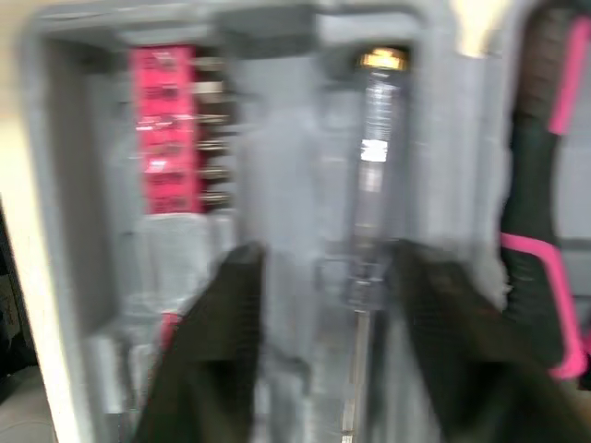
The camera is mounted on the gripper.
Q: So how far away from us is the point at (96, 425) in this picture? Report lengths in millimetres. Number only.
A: 129
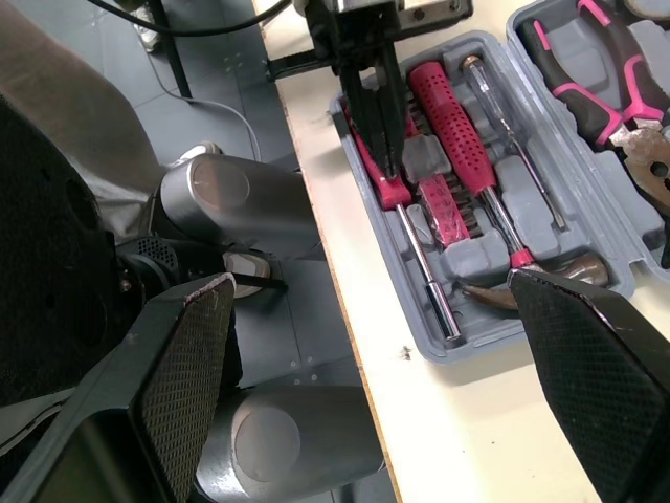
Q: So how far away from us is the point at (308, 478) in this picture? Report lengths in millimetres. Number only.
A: 327
